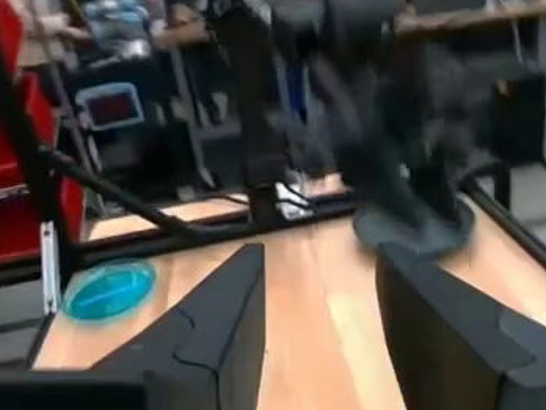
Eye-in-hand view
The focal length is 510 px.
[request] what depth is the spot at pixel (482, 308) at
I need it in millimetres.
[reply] Around 78 millimetres.
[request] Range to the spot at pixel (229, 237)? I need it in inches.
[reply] The depth is 36.3 inches.
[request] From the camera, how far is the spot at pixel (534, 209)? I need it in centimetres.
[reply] The depth is 243.5 centimetres.
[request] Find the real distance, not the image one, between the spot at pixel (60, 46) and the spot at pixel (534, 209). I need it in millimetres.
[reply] Best guess: 2539 millimetres.
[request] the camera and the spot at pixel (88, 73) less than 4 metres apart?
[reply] yes
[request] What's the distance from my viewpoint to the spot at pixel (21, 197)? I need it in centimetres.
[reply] Depth: 175.2 centimetres.
